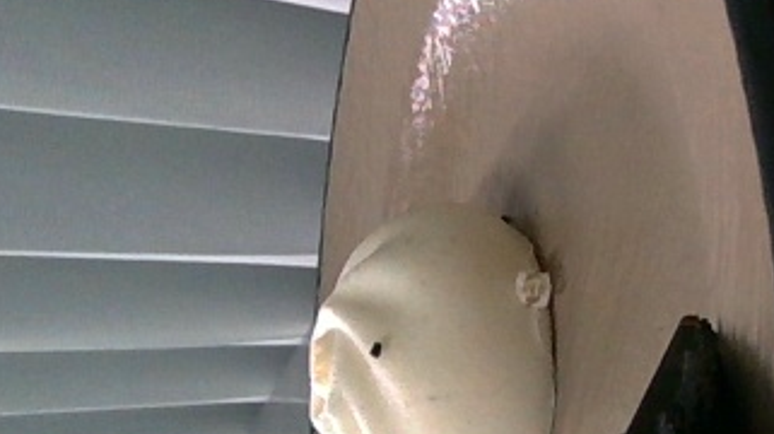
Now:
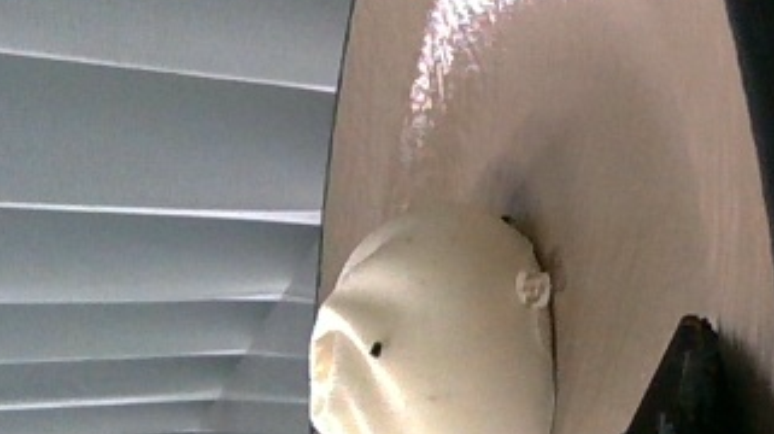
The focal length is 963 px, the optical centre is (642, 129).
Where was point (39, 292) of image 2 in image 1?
[71, 342]
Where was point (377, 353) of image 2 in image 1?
moved
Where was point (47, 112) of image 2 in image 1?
[79, 170]
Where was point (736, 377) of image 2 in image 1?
on the gripper
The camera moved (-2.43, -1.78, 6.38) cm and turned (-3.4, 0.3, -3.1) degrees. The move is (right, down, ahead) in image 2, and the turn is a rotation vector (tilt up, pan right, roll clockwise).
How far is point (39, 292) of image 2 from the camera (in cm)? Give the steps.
Same point in image 1: (71, 342)
Lens distortion: small
Without the rotation = (71, 342) rotated by (3.4, -0.3, 3.1) degrees = (61, 252)
Disparity in y = 252 - 292 = -40 px
Pixels from centre = 252 - 129 = 123 px
Depth = (focal length * move down - pixels from centre * move ahead) / disparity = (963 * (-1.78) - 123 * 6.38) / (-40) = (-1714.14 - 784.74) / (-40) = -2498.88 / (-40) = 62.5 cm
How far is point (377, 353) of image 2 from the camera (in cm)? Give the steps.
Same point in image 1: it moved, so can't triangulate
Depth ~ 15.1 cm
